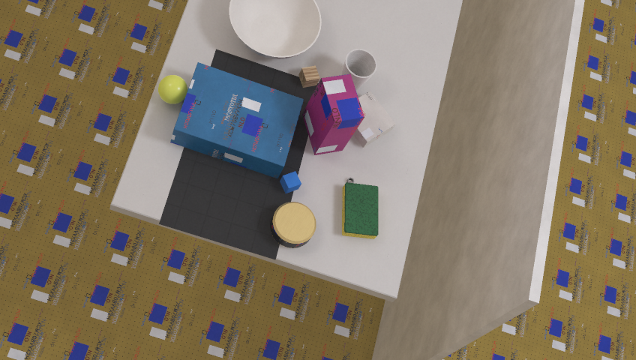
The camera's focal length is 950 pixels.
Q: Depth of pixel column 353, row 357 minus depth of the can at column 292, row 224? Use meters.
A: 0.78 meters
Q: Depth of pixel column 517, row 31 minus depth of the box at column 332, row 114? Use meters.
A: 0.50 meters
Q: Depth of pixel column 421, row 221 minus depth of the block at column 309, row 76? Use meters.
A: 0.63 meters
Q: Depth of pixel column 294, row 347 minus depth of pixel column 243, row 97? Use meters.
A: 0.70 meters
Q: What distance is there between the block at column 309, row 76 and the can at column 292, row 224? Use meters.
A: 0.33 meters
